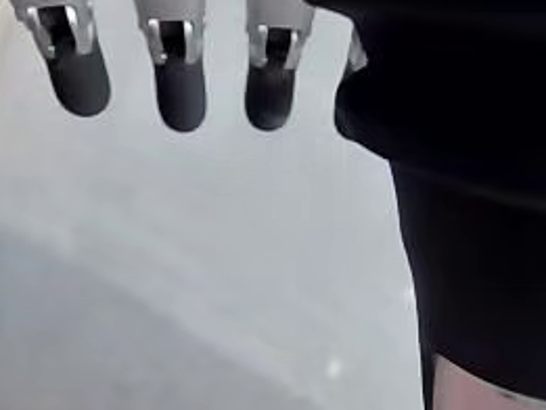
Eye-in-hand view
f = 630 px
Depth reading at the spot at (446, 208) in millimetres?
65
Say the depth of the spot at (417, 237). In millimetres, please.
71
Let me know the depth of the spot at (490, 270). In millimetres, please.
64
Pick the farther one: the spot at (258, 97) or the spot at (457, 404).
spot at (258, 97)
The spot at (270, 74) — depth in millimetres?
166
